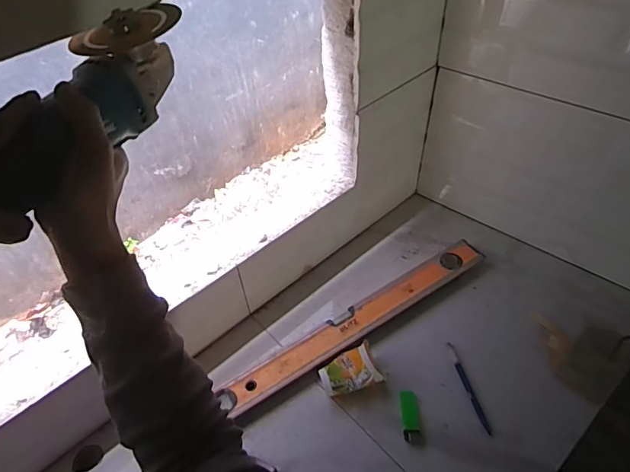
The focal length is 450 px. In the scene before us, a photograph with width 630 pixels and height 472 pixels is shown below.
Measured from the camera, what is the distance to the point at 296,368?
2.362ft

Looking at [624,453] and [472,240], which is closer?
[472,240]

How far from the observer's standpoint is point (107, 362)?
370 millimetres

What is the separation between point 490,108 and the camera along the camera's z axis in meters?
0.81

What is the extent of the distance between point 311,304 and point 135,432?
18.47 inches

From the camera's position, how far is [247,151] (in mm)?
2409

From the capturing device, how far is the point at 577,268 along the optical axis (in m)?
0.82

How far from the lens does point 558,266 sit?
0.84 meters

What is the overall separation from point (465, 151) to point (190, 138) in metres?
1.56

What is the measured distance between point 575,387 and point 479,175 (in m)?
0.41

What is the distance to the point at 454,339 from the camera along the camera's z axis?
763 mm

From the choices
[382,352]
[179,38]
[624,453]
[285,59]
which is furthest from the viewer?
[285,59]

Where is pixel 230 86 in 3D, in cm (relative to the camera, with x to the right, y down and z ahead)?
(-40.5, -71.3, 210.6)

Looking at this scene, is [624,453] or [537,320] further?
[624,453]

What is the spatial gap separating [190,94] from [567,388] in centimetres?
184.7

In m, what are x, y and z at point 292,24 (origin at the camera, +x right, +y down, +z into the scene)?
(-0.112, -1.010, 2.129)

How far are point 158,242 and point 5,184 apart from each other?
2.03m

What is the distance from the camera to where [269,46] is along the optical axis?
2.13 metres

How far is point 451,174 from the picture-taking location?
93.3cm

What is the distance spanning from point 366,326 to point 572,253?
40.3 centimetres

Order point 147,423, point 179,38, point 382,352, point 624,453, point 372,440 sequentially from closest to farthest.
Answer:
point 147,423 → point 372,440 → point 382,352 → point 624,453 → point 179,38

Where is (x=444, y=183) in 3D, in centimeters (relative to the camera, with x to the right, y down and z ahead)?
(27.0, -11.1, 95.0)

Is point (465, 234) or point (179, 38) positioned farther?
point (179, 38)
